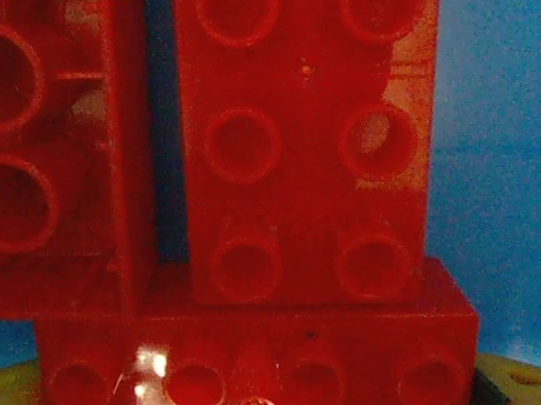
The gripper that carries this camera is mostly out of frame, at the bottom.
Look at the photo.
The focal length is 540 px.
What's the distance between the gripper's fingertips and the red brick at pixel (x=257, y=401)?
Estimated at 1.3 cm.
